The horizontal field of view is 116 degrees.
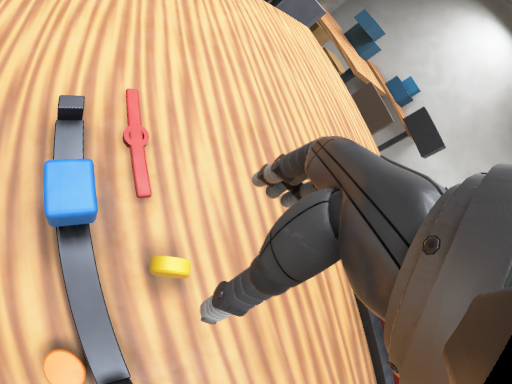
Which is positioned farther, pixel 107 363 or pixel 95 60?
pixel 95 60

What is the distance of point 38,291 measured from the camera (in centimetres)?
16.6

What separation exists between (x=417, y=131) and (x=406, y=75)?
110.2cm

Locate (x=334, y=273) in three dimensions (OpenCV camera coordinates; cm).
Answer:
(15.1, 15.7, 45.2)

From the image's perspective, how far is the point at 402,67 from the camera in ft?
8.769

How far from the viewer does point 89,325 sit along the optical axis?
0.170 m

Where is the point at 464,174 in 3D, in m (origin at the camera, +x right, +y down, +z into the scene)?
(2.459, -0.206, 2.254)

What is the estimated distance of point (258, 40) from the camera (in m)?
0.651

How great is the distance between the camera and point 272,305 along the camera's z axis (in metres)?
0.336

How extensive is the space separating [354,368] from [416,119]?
2.514 m

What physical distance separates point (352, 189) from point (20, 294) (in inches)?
11.21

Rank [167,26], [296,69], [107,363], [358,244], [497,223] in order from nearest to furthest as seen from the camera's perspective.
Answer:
[497,223] < [358,244] < [107,363] < [167,26] < [296,69]

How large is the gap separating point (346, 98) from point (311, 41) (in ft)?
1.132

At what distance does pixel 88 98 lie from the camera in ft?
0.893

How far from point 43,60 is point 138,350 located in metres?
0.401

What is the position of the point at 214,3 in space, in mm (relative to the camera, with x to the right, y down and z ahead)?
(-124, -562, 598)

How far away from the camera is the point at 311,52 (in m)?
0.918

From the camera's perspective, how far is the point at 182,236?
0.295 m

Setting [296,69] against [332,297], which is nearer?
[332,297]

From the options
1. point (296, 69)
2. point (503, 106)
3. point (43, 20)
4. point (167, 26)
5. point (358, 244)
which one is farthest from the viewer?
point (503, 106)

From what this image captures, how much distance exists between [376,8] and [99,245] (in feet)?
13.890

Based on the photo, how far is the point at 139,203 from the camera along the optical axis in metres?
0.275

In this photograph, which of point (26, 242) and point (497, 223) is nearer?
point (497, 223)
